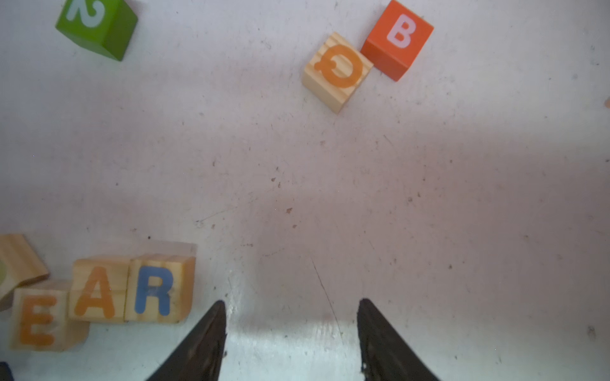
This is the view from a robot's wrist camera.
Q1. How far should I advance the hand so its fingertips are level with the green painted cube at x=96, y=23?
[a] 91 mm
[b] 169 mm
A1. a

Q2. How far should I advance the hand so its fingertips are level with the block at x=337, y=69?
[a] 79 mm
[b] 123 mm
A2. a

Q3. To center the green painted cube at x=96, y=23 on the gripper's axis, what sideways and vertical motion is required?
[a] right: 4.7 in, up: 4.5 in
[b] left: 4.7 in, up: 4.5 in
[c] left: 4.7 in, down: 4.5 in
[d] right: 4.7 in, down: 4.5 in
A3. b

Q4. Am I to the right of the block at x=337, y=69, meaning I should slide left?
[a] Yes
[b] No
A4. b

